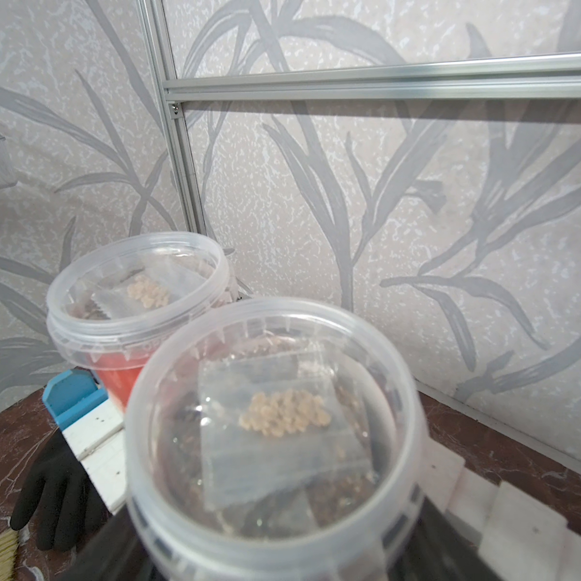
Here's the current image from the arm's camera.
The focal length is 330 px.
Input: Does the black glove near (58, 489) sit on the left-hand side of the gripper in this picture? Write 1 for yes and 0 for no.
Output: 1
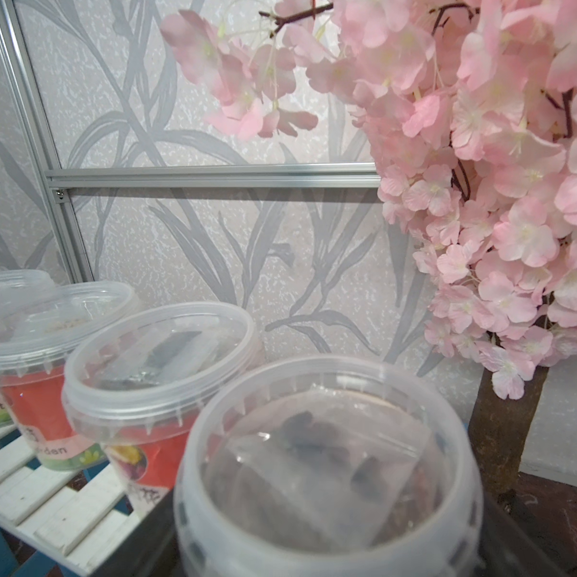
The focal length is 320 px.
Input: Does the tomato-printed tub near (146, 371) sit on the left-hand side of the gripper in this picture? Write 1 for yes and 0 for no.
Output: 1
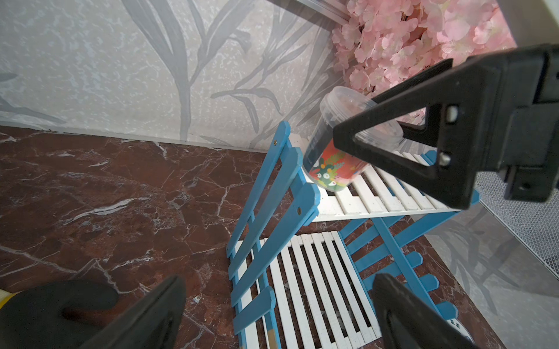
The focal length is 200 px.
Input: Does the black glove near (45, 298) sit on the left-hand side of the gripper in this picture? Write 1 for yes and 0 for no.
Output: 1
